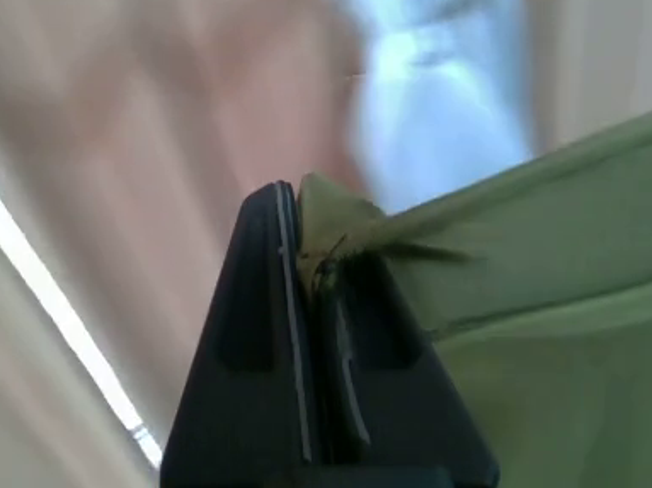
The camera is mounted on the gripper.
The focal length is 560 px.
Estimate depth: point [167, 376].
0.655 m

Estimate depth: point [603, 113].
0.764 m

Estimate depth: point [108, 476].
0.686 m

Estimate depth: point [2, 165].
0.422 m

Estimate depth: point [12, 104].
0.405 m

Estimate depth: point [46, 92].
0.414 m

